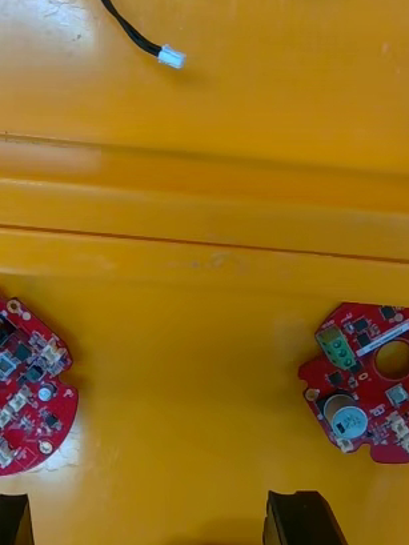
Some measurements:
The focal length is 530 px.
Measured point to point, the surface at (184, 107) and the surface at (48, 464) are 18.6 centimetres apart.
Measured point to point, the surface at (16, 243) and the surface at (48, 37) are 9.2 centimetres apart.
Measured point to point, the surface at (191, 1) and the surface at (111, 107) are 5.0 centimetres apart.
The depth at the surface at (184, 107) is 21.3 centimetres.
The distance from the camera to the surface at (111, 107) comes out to 20.9 centimetres.
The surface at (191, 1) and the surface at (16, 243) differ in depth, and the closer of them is the surface at (16, 243).
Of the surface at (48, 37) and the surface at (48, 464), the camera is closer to the surface at (48, 37).
